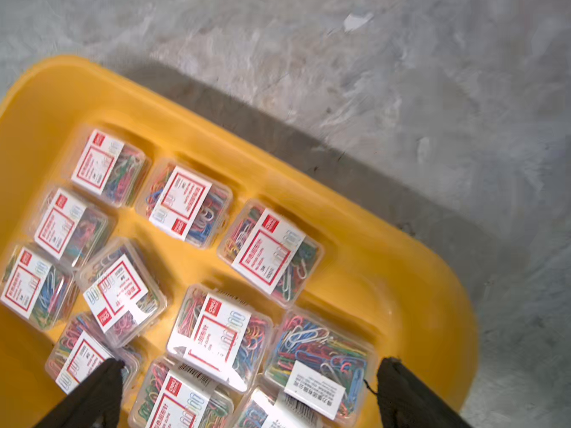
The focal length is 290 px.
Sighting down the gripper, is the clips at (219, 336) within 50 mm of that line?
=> no
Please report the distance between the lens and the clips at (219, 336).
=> about 208 mm
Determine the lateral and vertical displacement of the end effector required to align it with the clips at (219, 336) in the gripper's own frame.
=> left 19 mm, down 80 mm
